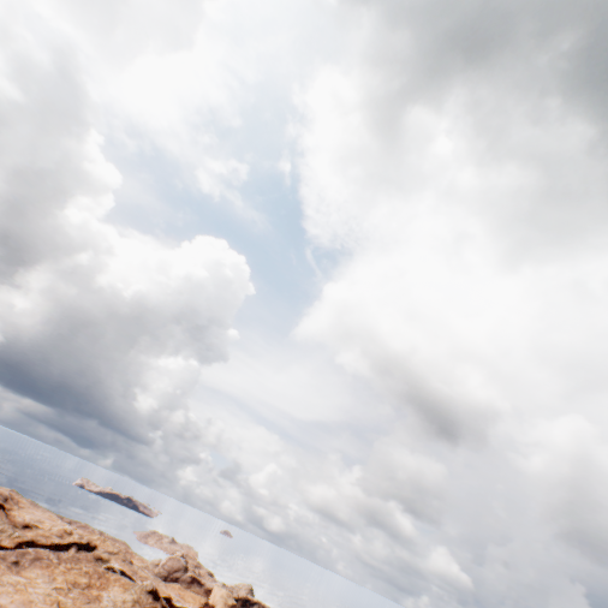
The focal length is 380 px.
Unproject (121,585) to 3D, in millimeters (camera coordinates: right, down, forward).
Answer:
(-26911, 42168, 56845)

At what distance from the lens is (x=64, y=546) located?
6657cm

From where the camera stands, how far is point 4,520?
6417 cm

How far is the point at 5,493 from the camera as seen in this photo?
7246cm

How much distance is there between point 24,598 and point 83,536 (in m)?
39.2

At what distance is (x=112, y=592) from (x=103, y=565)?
7635mm

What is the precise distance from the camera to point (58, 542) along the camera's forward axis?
65936 millimetres

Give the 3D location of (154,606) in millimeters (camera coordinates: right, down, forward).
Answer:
(-21316, 43623, 54603)

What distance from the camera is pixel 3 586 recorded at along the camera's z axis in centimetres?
3891

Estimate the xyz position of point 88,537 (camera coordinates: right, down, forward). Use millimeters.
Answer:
(-40886, 44872, 73352)

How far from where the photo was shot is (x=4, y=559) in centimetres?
4670

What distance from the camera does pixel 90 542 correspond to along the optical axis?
7224cm

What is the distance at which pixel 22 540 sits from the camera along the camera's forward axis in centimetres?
6116

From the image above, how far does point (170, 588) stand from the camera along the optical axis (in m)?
73.9
